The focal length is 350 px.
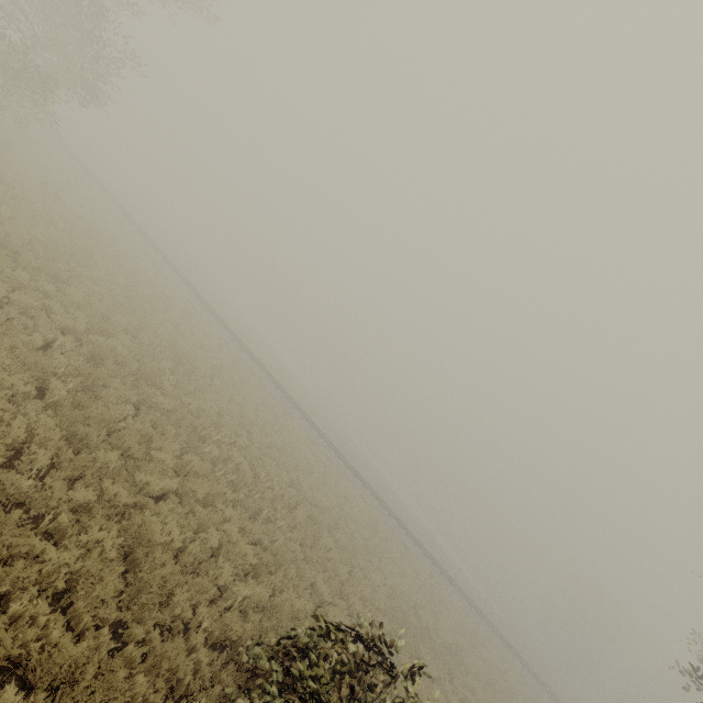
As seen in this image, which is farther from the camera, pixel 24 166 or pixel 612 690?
pixel 612 690

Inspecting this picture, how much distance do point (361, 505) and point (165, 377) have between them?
52.3 feet

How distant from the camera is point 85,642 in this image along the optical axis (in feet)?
15.4

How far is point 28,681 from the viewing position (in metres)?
4.11

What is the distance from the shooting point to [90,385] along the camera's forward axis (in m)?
9.06

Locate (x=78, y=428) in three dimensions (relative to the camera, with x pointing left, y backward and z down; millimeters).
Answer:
(5530, -7121, 1569)

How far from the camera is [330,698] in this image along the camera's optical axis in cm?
464

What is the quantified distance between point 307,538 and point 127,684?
908 cm

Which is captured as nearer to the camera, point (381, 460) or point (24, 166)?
point (24, 166)

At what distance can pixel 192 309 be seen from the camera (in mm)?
26188

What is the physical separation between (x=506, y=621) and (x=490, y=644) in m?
32.3

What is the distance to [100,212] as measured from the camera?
2369 cm

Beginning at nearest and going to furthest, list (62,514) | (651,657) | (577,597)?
(62,514), (577,597), (651,657)

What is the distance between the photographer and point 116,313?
43.0 feet

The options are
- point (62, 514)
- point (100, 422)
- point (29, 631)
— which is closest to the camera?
point (29, 631)

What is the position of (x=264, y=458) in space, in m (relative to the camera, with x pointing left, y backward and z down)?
(3.84, -15.45, 4.71)

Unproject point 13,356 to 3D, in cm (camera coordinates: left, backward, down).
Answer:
(678, -705, 10)

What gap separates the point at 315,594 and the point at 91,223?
22.4m

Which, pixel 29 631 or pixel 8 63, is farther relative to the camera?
pixel 8 63

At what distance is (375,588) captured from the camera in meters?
15.1

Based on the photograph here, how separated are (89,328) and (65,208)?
477 inches
